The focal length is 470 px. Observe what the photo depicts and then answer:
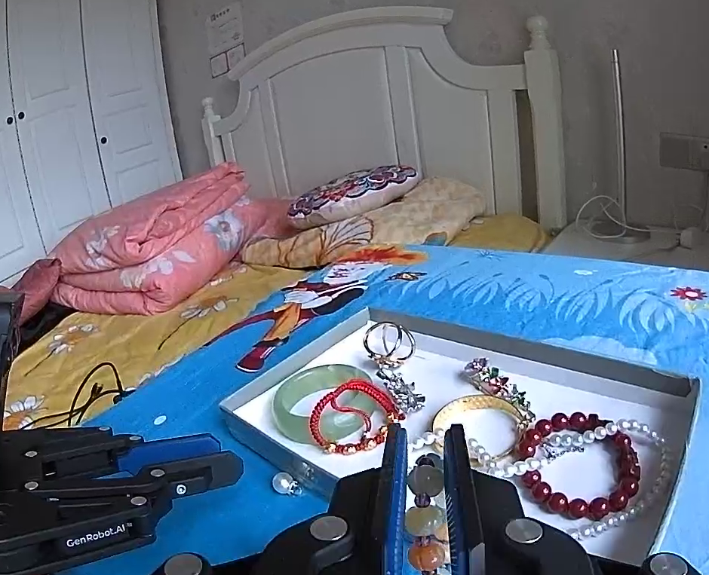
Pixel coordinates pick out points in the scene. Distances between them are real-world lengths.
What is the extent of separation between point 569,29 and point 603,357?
1.067 m

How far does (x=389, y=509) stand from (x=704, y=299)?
17.77 inches

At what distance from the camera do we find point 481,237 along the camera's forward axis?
1.125 meters

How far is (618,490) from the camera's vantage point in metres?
0.200

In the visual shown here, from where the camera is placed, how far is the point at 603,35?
924 millimetres

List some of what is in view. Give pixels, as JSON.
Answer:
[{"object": "dark red bead bracelet", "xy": [578, 466]}]

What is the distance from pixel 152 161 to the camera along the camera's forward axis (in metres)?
2.246

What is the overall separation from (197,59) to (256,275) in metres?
1.416

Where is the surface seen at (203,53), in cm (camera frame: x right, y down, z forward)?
(-75.2, -111.8, 194.7)

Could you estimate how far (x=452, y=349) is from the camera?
37.5 cm

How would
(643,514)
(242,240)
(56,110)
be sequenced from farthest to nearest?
(56,110), (242,240), (643,514)

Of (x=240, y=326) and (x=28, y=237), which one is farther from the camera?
(x=28, y=237)

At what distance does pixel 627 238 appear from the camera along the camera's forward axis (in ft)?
3.137

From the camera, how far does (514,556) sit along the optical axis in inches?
2.66

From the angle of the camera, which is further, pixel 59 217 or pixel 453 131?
pixel 59 217

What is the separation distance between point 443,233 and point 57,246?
3.963ft

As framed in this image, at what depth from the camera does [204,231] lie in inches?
49.41

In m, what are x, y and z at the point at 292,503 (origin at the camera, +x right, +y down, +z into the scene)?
(-0.042, 0.132, 0.266)
